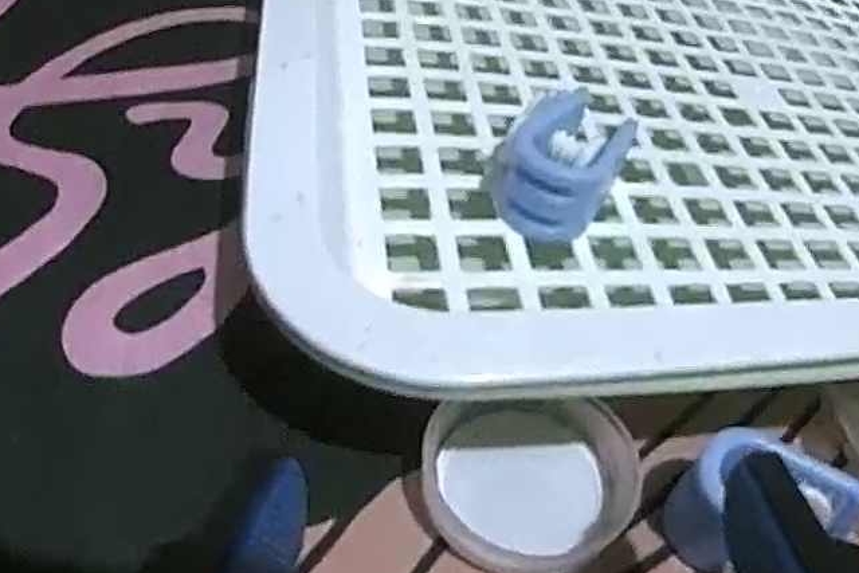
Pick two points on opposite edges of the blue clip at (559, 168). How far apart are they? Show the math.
True span ≈ 2.6 cm
Endpoints: (504, 137), (606, 194)
Apparent span = √((606 - 504)² + (194 - 137)²) = 117 px
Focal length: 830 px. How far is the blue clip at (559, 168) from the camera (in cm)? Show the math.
Depth = focal length · true span / apparent span = 830 · 2.6 / 117 = 18.4 cm
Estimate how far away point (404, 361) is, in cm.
12.8
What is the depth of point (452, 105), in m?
0.222
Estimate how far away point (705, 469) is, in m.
0.146
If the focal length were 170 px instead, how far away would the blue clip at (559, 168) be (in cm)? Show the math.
Depth = focal length · true span / apparent span = 170 · 2.6 / 117 = 3.8 cm
